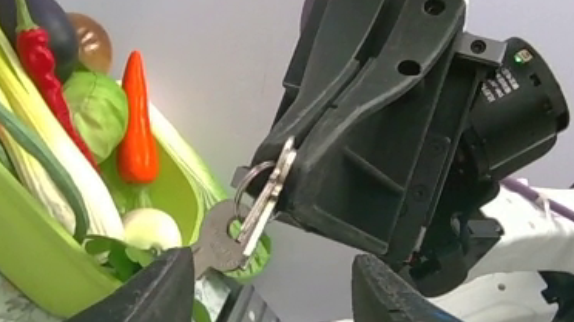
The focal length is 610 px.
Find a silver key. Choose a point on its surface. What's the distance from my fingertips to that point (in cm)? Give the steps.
Where the fingertips would meet: at (270, 265), depth: about 14.9 cm
Silver key: at (218, 251), depth: about 15.2 cm
Ahead = object depth - fingertip depth = 15.2 - 14.9 = 0.3 cm
Right of the fingertips: about -1.3 cm
Down from the fingertips: about -0.3 cm
Total distance = sqrt(ahead^2 + right^2 + down^2) = sqrt(0.3^2 + (-1.3)^2 + (-0.3)^2) = 1.4 cm
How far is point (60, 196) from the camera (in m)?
0.440
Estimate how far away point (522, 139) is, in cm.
30.1
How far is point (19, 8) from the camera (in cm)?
50.2
